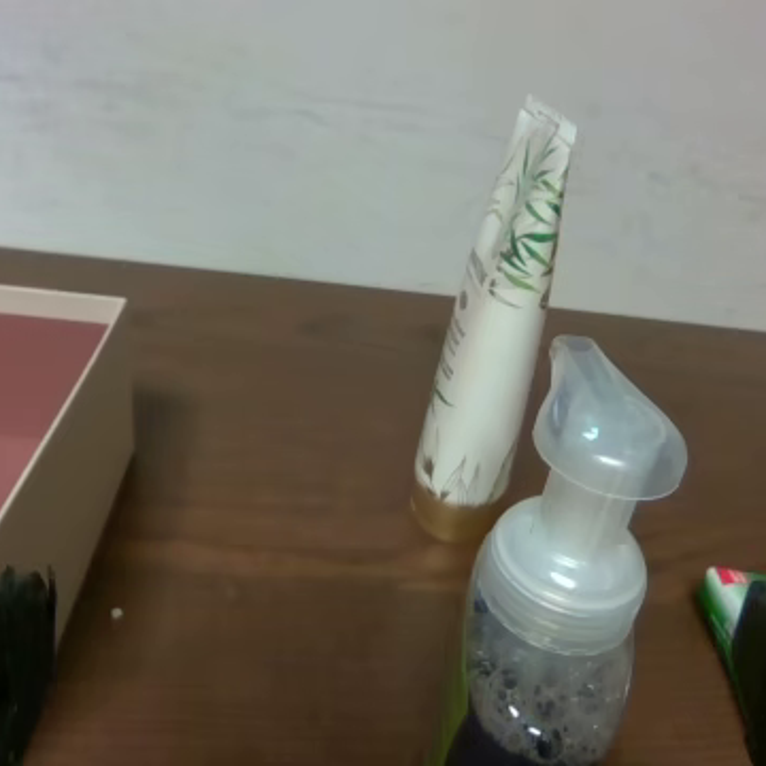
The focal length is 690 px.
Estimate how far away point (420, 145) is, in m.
0.56
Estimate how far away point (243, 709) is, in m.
0.26
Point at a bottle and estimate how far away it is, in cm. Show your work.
Position in the image: (556, 588)
Edge pixels: (484, 546), (643, 586)
Apparent size = sqrt((643 - 484)^2 + (586 - 546)^2) = 164 px
Actual size ≈ 4.1 cm
Distance = focal length * actual size / apparent size = 690 * 4.1 / 164 = 17.2 cm
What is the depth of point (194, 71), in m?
0.52
